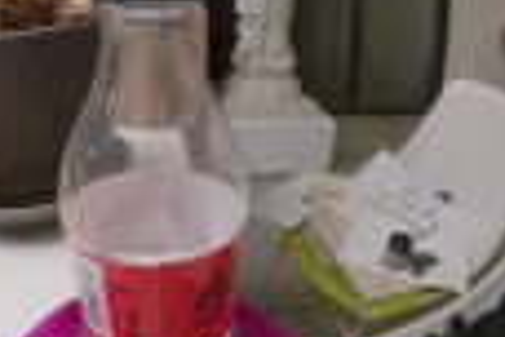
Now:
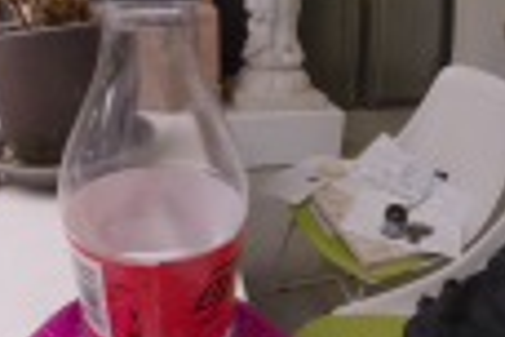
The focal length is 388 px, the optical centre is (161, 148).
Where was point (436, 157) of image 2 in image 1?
[439, 177]
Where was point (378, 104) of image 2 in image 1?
[369, 111]
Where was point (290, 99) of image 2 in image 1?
[280, 107]
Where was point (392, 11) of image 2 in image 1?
[385, 17]
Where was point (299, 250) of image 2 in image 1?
[288, 272]
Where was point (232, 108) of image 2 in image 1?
[219, 115]
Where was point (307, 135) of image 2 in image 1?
[297, 144]
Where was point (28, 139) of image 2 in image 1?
out of view
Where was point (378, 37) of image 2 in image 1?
[371, 44]
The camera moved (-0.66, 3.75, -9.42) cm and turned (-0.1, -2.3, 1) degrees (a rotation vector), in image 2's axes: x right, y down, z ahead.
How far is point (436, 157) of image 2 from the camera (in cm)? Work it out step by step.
Match in image 1: (439, 177)
Lens distortion: too large to triangulate
Estimated depth ≈ 90.7 cm
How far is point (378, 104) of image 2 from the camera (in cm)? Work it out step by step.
Match in image 1: (369, 111)
Lens distortion: too large to triangulate
Estimated depth ≈ 296.6 cm
